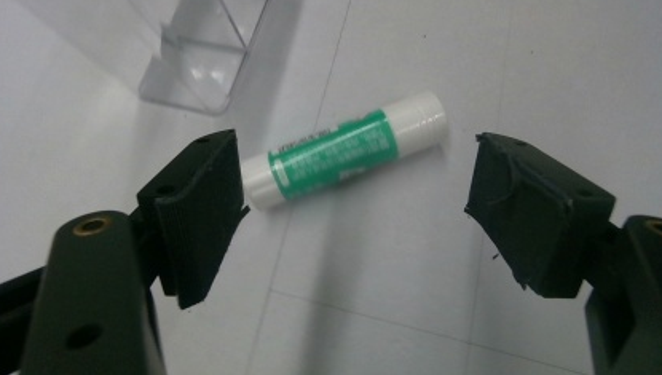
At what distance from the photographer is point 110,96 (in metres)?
0.21

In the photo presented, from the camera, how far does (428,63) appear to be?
18.7cm

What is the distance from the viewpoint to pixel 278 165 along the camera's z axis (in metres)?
0.15

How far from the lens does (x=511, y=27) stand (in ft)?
0.61

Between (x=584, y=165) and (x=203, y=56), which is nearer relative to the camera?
(x=584, y=165)

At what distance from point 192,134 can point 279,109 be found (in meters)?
0.05

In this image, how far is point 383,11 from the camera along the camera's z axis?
200mm

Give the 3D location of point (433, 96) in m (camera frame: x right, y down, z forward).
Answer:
(0.046, -0.041, 0.155)

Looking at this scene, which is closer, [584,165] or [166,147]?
[584,165]

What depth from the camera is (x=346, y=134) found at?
15.4 centimetres

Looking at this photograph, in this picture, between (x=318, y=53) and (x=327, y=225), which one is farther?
(x=318, y=53)

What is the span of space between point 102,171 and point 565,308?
24.1 cm

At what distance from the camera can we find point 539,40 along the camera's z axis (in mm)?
183

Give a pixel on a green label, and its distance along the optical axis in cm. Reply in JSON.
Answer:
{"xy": [343, 147], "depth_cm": 15.3}

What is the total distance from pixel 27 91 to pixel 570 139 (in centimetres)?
31.4

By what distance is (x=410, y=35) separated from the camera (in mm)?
193

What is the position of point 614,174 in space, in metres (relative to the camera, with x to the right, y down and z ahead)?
(0.132, -0.006, 0.159)

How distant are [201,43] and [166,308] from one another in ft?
0.50
